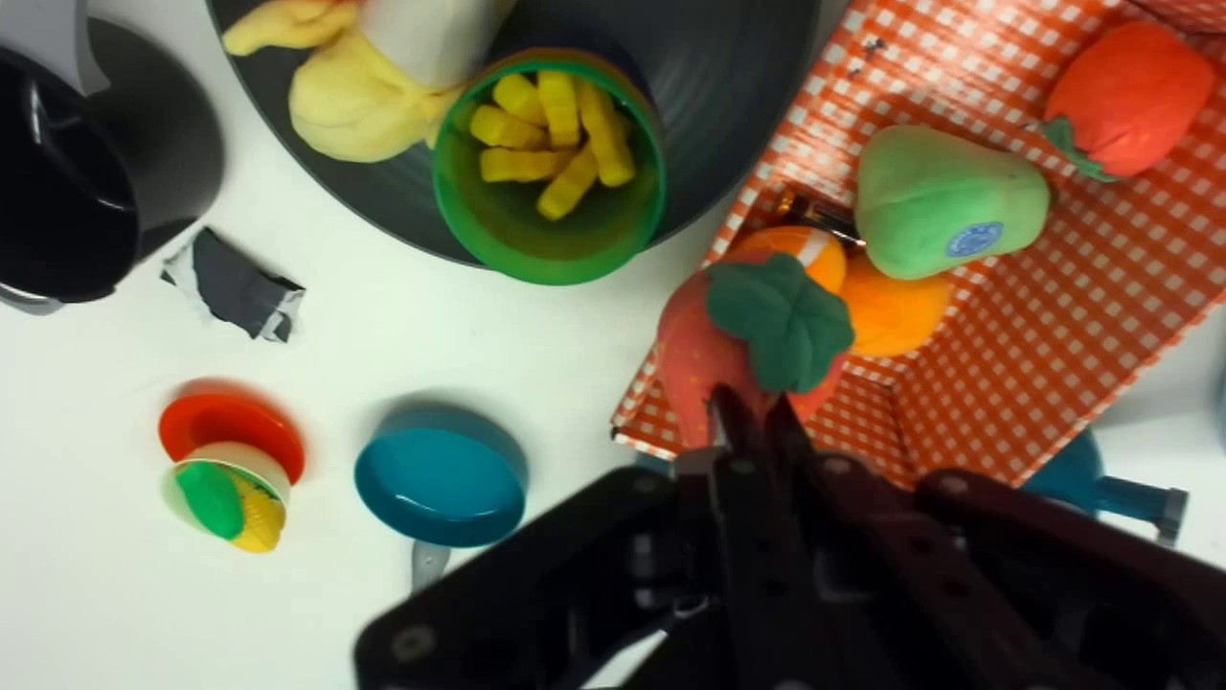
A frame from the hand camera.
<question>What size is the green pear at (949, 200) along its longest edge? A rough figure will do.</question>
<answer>8cm</answer>
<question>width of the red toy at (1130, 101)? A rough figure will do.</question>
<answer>5cm</answer>
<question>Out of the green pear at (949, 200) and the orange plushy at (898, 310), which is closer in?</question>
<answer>the green pear</answer>
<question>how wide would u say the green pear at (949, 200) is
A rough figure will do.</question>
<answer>6cm</answer>
